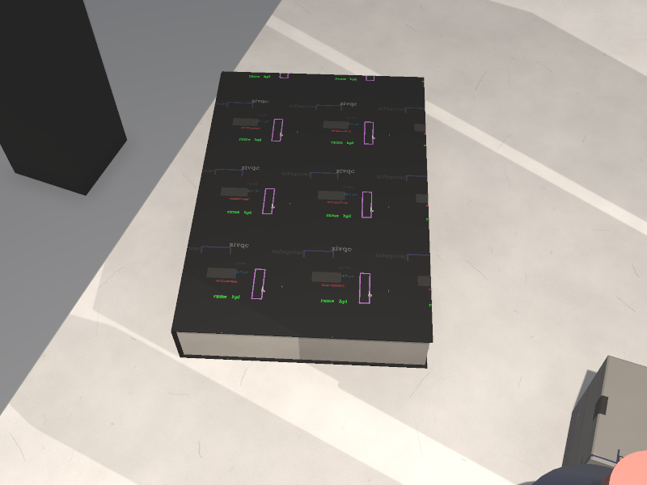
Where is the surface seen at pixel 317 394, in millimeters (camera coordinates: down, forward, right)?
(96, 481, -4)

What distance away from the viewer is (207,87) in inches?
69.12

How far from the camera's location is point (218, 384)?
48.5cm

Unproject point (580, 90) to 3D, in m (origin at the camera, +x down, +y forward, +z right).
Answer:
(-0.127, 0.639, 0.215)

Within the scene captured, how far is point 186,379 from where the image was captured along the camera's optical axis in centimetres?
48.8

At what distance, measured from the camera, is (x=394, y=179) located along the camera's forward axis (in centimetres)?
53.7

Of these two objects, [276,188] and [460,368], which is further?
[276,188]

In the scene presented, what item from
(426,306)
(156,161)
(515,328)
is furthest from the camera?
(156,161)

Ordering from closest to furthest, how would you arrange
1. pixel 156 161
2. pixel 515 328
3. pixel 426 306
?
pixel 426 306 → pixel 515 328 → pixel 156 161

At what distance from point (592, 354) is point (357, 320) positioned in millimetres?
158

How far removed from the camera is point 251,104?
0.582m

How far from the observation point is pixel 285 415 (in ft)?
1.552

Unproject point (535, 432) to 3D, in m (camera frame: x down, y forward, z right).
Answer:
(0.116, 0.465, 0.130)

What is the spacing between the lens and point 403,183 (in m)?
0.535

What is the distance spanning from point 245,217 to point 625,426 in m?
0.269

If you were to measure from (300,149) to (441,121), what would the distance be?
0.133m

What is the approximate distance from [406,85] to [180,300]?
0.249m

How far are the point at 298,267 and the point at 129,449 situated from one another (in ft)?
0.498

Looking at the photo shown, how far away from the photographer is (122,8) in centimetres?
192.8

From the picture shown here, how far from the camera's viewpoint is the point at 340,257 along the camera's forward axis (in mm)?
499

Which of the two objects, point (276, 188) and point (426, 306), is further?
point (276, 188)

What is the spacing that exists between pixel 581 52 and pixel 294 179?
0.303 meters
